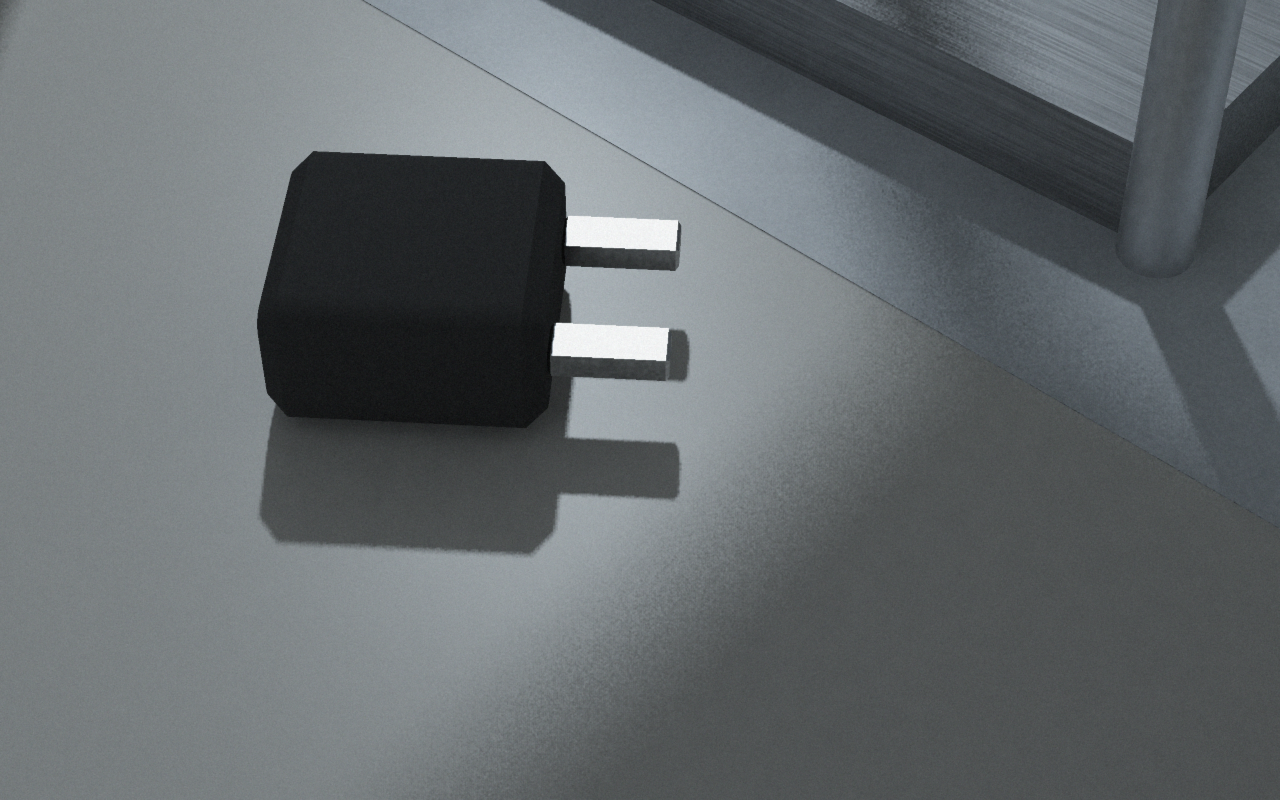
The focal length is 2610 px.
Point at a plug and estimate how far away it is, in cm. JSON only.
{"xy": [442, 291], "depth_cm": 35.2}
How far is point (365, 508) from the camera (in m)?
0.35
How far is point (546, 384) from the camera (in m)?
0.36
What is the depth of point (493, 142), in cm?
40.7
